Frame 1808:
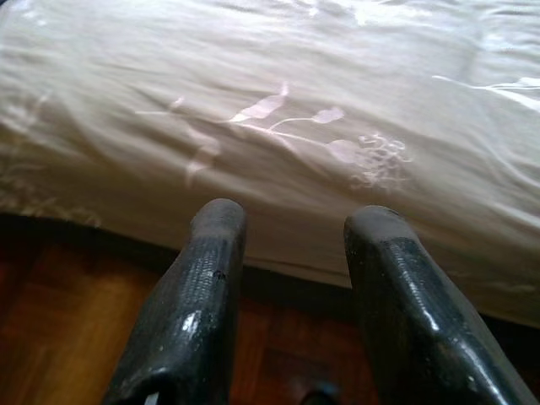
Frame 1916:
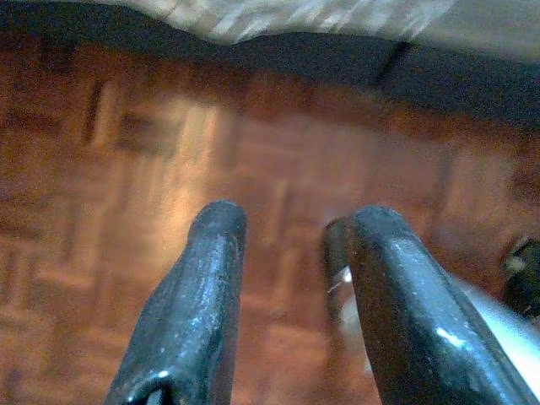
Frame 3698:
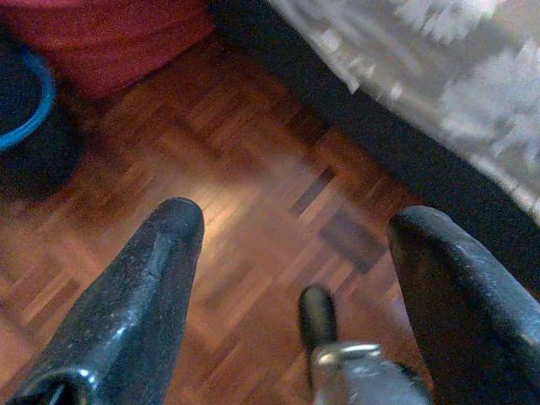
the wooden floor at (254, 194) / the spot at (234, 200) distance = 42 mm
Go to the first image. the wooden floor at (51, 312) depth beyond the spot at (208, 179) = 466 mm
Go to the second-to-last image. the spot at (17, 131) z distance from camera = 807 mm
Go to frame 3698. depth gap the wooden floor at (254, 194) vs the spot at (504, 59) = 375 mm
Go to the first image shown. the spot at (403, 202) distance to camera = 307 mm
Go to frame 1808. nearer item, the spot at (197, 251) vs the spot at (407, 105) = the spot at (197, 251)
